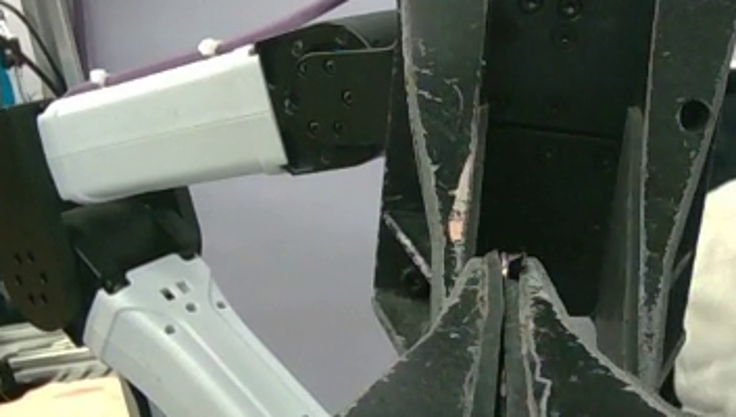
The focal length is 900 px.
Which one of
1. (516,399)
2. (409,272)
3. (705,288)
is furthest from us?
(705,288)

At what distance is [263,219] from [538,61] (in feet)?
1.871

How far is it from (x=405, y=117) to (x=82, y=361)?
43.25 inches

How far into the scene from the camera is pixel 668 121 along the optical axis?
19.7 centimetres

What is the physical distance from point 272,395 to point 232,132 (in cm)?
16.1

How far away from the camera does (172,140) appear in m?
0.428

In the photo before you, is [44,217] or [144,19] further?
[144,19]

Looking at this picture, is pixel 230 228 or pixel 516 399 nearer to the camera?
pixel 516 399

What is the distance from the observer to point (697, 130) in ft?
0.646

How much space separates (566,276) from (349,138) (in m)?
0.143

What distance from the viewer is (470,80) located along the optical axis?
0.204 meters

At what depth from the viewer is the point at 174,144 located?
0.428 m

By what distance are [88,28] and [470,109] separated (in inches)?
23.88

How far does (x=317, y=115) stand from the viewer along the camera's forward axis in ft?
1.181

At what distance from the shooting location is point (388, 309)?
0.764 ft

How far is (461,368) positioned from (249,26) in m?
0.656

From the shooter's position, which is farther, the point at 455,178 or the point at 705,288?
the point at 705,288

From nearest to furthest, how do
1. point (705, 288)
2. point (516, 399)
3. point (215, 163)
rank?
point (516, 399)
point (215, 163)
point (705, 288)

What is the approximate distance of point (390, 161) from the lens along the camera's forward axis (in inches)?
9.20

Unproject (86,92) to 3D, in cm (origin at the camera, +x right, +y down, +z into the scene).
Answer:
(-13.4, -5.7, 46.4)

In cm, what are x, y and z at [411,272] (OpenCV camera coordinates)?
(1.2, 1.6, 23.1)

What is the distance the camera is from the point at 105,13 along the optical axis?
742 mm

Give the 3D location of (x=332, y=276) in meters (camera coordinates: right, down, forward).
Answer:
(-0.026, 0.056, 0.771)
